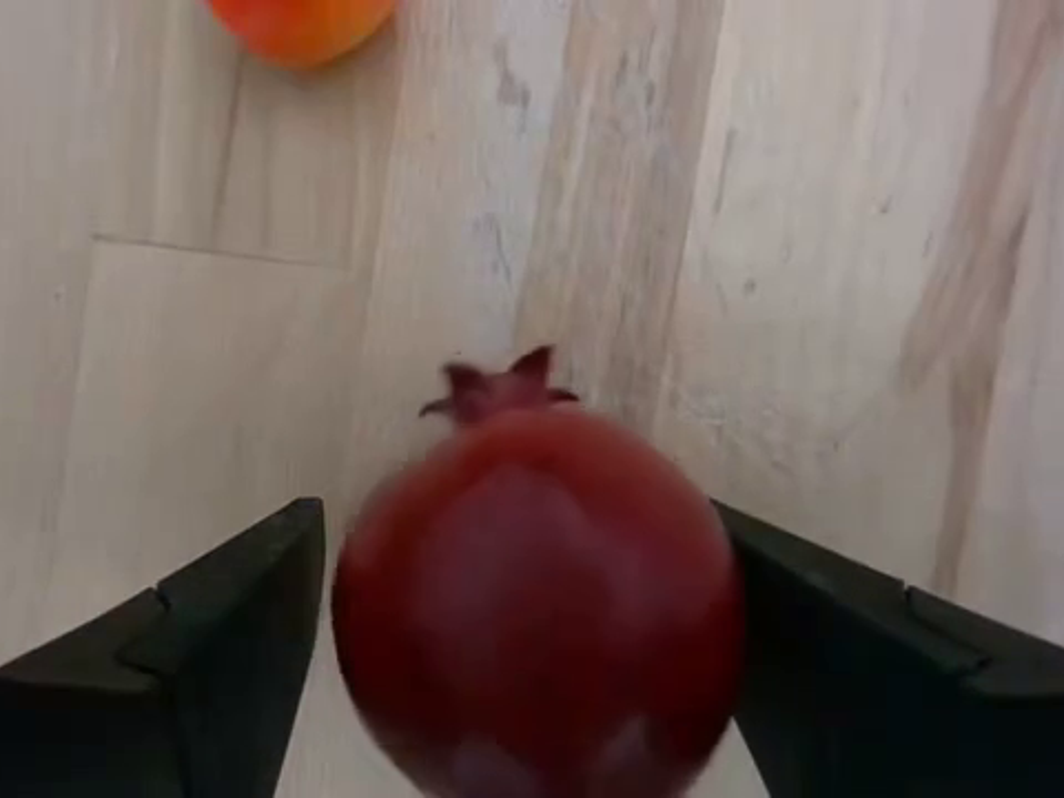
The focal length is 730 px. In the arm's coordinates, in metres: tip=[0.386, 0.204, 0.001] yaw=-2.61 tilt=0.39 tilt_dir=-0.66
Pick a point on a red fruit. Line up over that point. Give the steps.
Red fruit: at (537, 588)
Spot straight below the gripper: (500, 527)
Gap right in the picture: about 0.006 m
Gap up in the picture: about -0.001 m
Picture right, in the arm's axes = (cos(yaw), sin(yaw)) = (cos(-2.61), sin(-2.61)) = (-0.862, -0.507)
Picture up, in the arm's axes = (-sin(yaw), cos(yaw)) = (0.507, -0.862)
Move = gap right * picture right + gap up * picture up = 0.006 * (-0.862, -0.507) + (-0.001) * (0.507, -0.862) = (-0.006, -0.002) m
Target = tip + move = (0.386, 0.204) + (-0.006, -0.002) = (0.380, 0.202) m
Length of the move = sqrt((-0.006)^2 + (-0.002)^2) = 0.006 m
Lined up already (within 0.02 m)? 0.006 < 0.02, so yes
